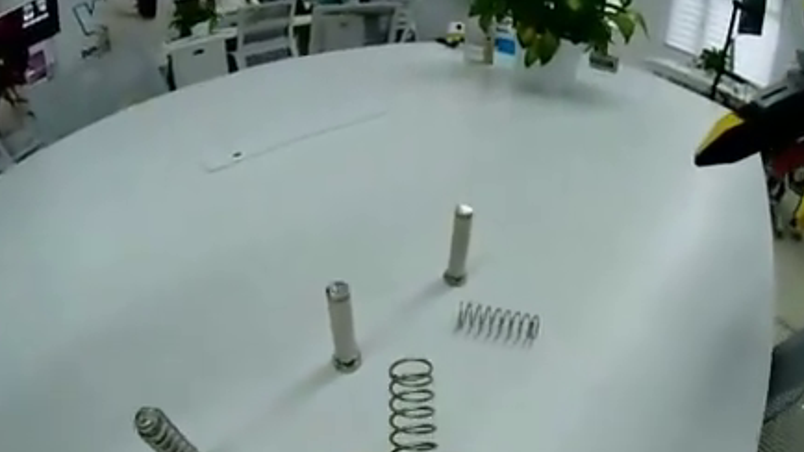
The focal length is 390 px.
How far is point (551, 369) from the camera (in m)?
0.22
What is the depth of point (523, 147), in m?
0.48
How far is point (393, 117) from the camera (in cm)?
53.9
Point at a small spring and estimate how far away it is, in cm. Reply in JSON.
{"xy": [415, 419], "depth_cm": 19.6}
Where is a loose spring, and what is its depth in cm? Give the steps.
Position in the image: (497, 325)
Endpoints: (456, 316), (540, 332)
Apparent span = √((540 − 456)² + (332 − 316)²) = 86 px
Physical span ≈ 5.5 cm
Distance = focal length × physical span / apparent span = 390 × 5.5 / 86 = 24.9 cm
